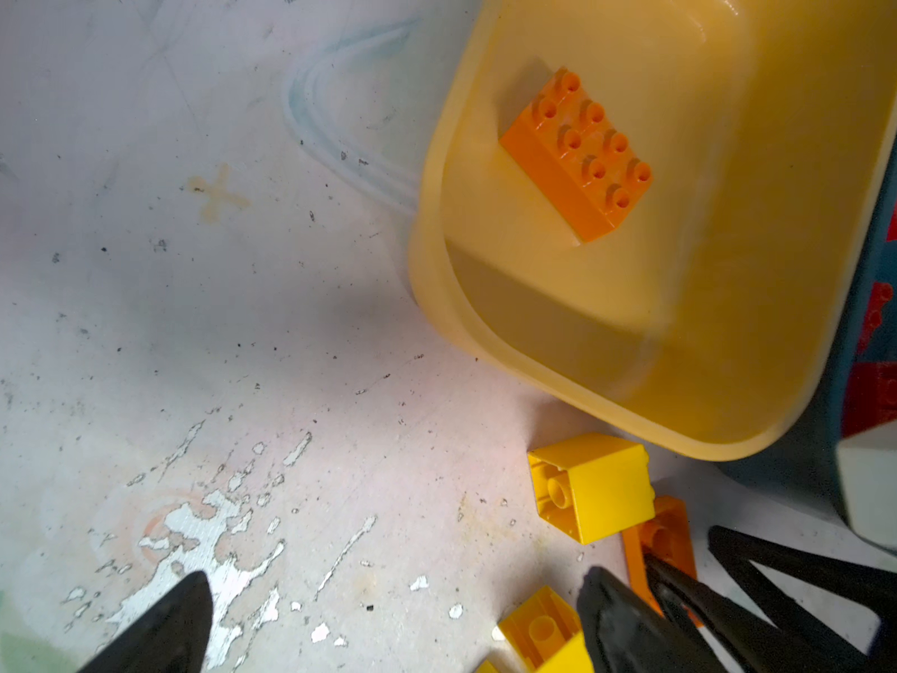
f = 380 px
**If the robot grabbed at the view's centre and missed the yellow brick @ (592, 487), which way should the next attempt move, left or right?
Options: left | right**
right

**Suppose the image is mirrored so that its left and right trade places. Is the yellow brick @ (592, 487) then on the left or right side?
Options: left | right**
left

